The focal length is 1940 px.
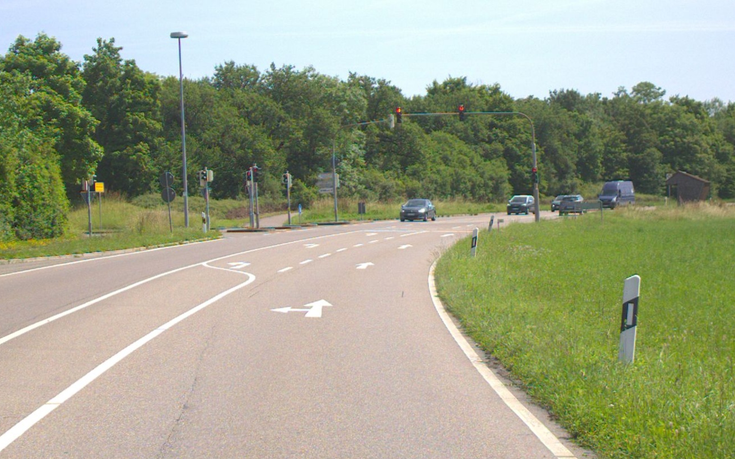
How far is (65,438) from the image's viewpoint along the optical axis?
12685 millimetres

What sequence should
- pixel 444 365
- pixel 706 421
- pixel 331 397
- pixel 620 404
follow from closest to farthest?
1. pixel 706 421
2. pixel 620 404
3. pixel 331 397
4. pixel 444 365

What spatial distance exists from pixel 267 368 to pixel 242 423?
4.80 metres

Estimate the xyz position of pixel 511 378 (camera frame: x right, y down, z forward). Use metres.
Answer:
(1.27, 1.31, 17.25)

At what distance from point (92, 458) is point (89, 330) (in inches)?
471

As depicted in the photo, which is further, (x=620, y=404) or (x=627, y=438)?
(x=620, y=404)

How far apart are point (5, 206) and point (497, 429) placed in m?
63.5

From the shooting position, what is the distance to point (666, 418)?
41.0 ft

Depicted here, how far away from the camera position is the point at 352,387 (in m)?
16.5

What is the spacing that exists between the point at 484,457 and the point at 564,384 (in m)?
3.38

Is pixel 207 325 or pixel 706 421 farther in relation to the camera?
pixel 207 325

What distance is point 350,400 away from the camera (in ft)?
49.9

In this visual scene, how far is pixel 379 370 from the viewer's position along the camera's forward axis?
17945 millimetres

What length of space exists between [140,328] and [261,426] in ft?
34.8

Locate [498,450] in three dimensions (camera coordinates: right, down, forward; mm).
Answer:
(822, 1377, 12203)

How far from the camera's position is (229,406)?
1478cm

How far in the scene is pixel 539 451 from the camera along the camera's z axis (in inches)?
479

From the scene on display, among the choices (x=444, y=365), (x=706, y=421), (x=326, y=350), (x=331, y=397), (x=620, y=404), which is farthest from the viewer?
(x=326, y=350)

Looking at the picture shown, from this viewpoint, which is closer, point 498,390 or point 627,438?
point 627,438

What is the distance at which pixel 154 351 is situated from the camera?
65.9 feet

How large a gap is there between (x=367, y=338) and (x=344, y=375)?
4867 millimetres

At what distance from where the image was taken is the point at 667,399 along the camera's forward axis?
12981mm

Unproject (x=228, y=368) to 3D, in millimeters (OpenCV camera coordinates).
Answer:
(-1321, 1315, 18441)
